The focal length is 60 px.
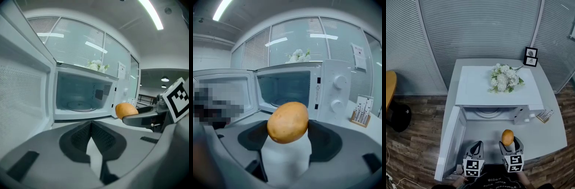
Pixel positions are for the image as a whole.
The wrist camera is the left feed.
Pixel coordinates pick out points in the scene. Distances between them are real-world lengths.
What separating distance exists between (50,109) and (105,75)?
0.914ft

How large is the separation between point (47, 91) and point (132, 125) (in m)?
0.253

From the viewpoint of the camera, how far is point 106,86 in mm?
352

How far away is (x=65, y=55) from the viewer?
2.283 ft

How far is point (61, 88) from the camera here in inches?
16.14

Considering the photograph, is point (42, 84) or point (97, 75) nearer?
point (42, 84)

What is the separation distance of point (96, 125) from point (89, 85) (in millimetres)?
461

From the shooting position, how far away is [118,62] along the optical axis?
4.177ft

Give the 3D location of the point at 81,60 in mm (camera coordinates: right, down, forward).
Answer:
(-220, -583, 831)

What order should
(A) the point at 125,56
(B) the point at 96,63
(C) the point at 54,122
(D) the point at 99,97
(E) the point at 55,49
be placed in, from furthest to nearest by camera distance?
(A) the point at 125,56, (E) the point at 55,49, (D) the point at 99,97, (B) the point at 96,63, (C) the point at 54,122

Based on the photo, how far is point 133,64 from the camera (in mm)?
1844

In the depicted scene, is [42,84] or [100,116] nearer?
[42,84]

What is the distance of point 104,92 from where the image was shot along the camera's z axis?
37.2cm

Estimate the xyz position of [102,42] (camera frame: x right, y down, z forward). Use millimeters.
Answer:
(202, -1136, 968)

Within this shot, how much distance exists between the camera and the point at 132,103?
0.468 meters

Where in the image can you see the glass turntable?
(79, 106)

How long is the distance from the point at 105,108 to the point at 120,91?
0.133 metres

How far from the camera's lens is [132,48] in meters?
1.584
